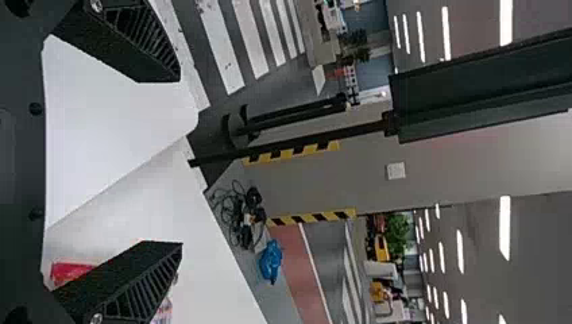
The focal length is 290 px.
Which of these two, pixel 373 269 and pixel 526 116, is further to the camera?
pixel 373 269

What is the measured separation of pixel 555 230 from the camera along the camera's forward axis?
10.949 ft

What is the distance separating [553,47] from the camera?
1161 mm

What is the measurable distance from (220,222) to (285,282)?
4.201ft

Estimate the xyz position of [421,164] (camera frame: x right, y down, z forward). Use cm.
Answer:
(95.3, 2.4, 212.8)

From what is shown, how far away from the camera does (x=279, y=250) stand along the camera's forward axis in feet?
8.513

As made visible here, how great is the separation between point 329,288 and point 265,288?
2408 millimetres

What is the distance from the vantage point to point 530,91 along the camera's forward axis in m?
1.135

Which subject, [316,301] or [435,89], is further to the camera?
[316,301]

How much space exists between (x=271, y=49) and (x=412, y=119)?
2817 mm

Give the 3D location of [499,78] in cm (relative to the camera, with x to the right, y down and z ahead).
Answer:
(87.8, -34.3, 121.8)

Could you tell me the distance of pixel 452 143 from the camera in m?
2.041

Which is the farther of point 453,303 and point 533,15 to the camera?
point 453,303

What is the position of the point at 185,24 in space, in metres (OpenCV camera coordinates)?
(-0.695, -0.899, 1.928)

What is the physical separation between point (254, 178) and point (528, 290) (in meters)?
4.391

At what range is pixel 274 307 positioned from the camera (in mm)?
2546

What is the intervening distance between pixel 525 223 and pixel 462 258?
10.164 feet

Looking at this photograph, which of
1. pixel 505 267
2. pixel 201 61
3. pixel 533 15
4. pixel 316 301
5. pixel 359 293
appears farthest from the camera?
pixel 359 293

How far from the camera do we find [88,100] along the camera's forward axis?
34.1 cm

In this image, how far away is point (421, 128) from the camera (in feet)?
4.472

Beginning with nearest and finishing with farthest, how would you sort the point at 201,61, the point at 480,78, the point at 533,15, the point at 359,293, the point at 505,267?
the point at 480,78 < the point at 201,61 < the point at 533,15 < the point at 505,267 < the point at 359,293

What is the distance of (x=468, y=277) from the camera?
6866 mm

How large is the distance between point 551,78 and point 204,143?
1.796 metres
